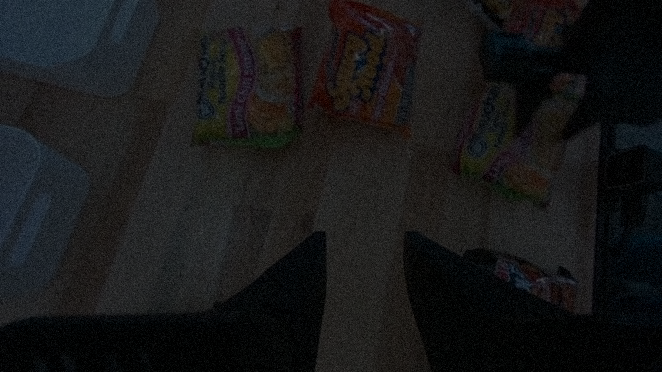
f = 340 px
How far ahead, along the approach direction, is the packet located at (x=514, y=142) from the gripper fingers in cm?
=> 23.9 cm
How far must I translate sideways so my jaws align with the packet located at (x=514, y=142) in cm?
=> 17.2 cm to the right
